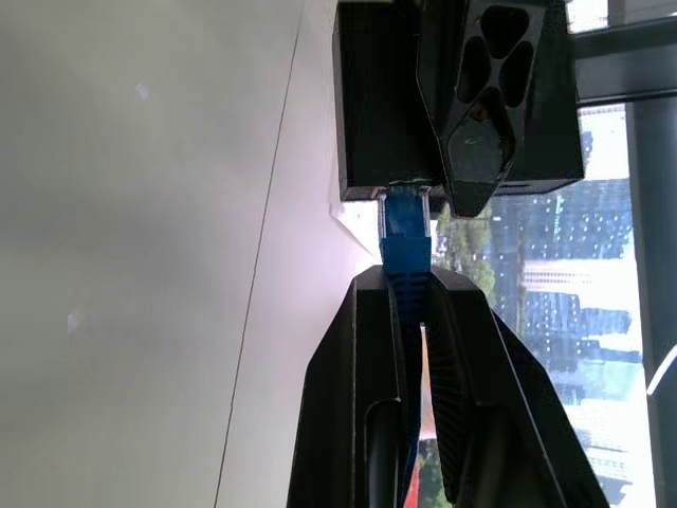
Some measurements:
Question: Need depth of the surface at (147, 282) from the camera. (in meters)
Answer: about 0.185 m

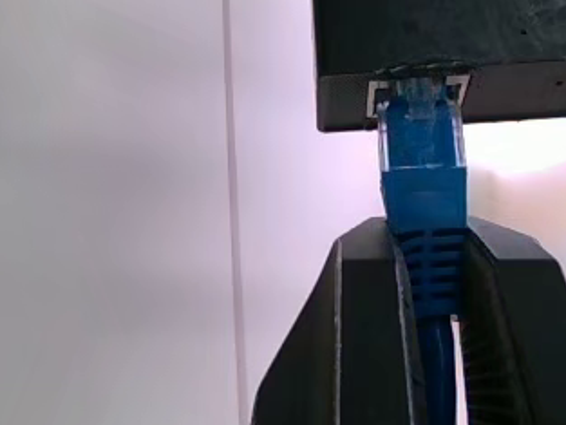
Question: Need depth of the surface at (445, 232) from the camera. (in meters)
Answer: about 0.093 m

